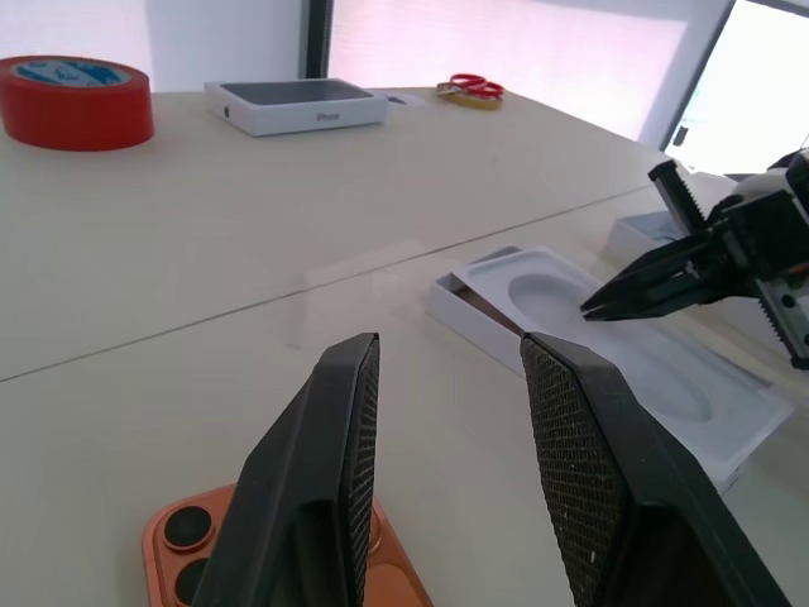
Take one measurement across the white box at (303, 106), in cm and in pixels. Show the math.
Physical size ≈ 20.3 cm
Edges: (210, 110), (387, 103)
Size in the image = sqrt((387 - 210)^2 + (110 - 103)^2) = 177 px
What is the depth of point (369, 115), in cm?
59.1
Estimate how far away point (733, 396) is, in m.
0.258
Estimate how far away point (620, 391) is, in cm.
7.3
